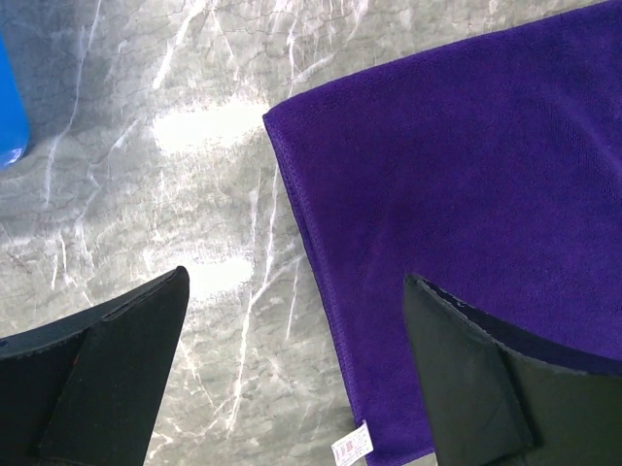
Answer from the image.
- How far would the fingers have to move in a straight line to touch the white tag?
(A) 18.8 cm
(B) 9.0 cm
(C) 39.2 cm
- (A)
- tool tip to the purple cloth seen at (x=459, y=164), distance please
(A) 9.1 cm
(B) 15.1 cm
(C) 5.5 cm
(D) 25.0 cm
- (B)
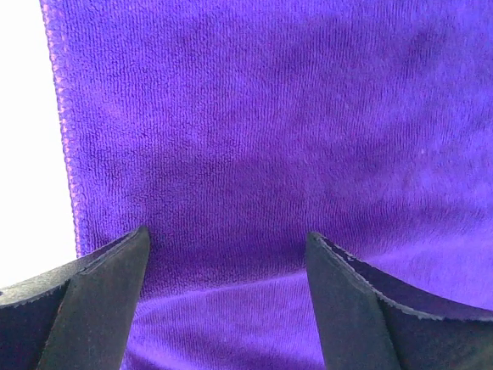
- How far would the fingers have to move in a straight line to touch the purple cloth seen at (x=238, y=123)?
(A) 5.1 cm
(B) 10.6 cm
- (A)
